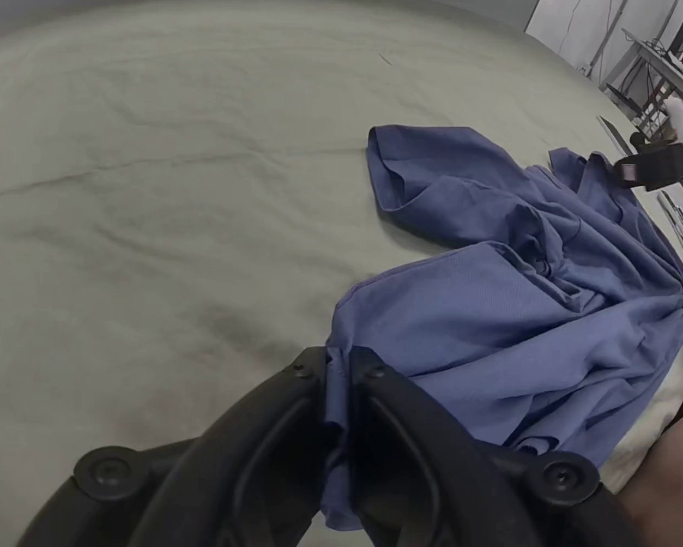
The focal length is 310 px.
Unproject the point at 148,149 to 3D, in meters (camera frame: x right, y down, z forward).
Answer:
(-0.152, -0.091, 0.197)

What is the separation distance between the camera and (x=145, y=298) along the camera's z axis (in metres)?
0.15

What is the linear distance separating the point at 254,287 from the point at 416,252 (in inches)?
4.26

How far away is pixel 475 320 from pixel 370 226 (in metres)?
0.10

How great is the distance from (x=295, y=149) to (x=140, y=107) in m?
0.16

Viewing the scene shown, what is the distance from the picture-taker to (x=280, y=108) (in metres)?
0.25

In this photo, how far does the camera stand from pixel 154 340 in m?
0.15

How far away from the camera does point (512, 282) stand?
0.16 meters

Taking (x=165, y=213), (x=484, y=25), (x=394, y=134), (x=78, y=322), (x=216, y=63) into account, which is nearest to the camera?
(x=78, y=322)

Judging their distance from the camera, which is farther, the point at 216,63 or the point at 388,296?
the point at 216,63

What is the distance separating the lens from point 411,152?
0.24 meters

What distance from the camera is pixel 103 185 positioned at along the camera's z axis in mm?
175

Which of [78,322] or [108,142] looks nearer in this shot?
[78,322]

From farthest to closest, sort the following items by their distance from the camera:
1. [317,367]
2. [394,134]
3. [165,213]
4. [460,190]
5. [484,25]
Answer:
[484,25]
[394,134]
[460,190]
[165,213]
[317,367]

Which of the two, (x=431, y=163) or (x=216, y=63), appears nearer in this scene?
(x=431, y=163)

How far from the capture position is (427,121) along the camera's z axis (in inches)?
11.21

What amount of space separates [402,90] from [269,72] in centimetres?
15.2

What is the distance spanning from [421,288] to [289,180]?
0.12m

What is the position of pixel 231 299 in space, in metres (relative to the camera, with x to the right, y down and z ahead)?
(-0.061, 0.016, 0.167)

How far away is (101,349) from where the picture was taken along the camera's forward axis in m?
0.14

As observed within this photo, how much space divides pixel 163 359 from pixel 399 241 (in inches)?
6.41

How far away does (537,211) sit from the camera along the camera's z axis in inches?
7.71

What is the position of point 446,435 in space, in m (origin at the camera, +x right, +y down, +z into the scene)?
(0.026, 0.042, 0.070)
